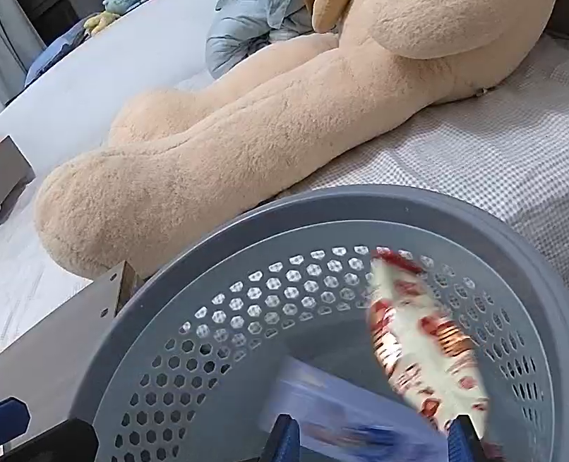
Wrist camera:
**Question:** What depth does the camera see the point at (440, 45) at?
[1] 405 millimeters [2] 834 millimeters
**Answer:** 1

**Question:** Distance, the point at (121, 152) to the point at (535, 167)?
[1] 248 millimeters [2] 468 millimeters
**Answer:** 2

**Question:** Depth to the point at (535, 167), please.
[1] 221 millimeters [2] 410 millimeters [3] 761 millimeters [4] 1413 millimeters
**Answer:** 2

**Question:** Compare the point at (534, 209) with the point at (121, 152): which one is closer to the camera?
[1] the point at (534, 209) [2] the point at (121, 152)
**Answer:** 1

